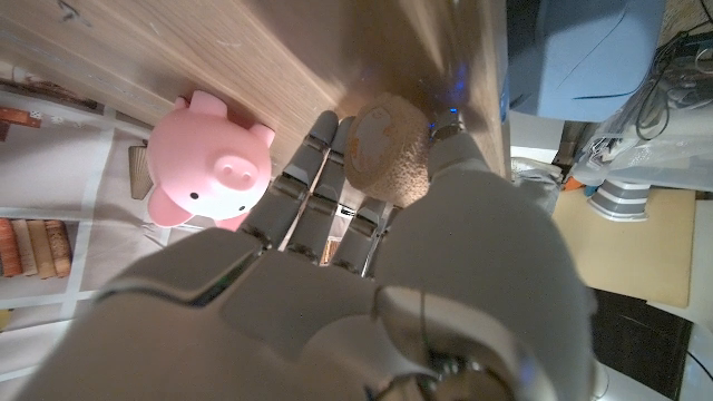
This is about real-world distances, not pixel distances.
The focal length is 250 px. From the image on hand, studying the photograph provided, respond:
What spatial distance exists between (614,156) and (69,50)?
182.9 centimetres

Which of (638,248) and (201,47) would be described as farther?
(638,248)

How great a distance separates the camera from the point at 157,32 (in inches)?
6.52

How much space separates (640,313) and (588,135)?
113.6 cm

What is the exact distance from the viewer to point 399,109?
11.4cm

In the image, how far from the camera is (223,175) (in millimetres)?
241

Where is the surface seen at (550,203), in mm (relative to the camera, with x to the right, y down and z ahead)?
(1147, -31, 1495)

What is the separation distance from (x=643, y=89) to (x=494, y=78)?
4.801 feet

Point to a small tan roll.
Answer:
[388, 145]

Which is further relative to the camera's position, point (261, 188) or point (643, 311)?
point (643, 311)

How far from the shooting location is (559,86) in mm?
677

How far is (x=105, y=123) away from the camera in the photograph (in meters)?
0.52

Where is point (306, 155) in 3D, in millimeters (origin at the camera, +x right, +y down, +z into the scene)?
(-26, -24, 120)

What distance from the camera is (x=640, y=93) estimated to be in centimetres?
101.1

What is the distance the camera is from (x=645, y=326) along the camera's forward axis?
1.50m

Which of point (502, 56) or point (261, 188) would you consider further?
point (261, 188)

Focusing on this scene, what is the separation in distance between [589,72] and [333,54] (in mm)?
786

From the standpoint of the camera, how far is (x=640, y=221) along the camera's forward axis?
5.013 feet
